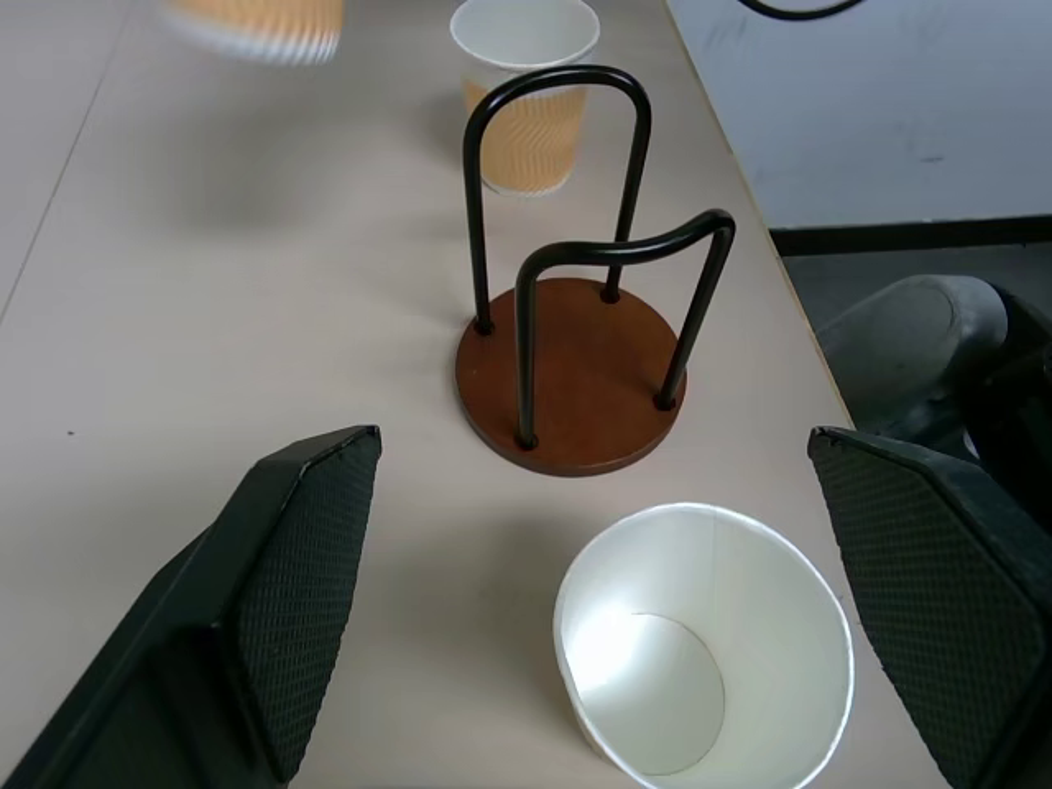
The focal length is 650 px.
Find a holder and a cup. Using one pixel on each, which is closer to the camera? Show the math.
Holder: pixel (600, 403), depth: about 28.4 cm
Cup: pixel (510, 40), depth: about 34.1 cm
Depths: 28.4 < 34.1
Answer: holder
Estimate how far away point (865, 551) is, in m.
0.089
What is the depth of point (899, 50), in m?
0.943
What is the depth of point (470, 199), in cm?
23.6
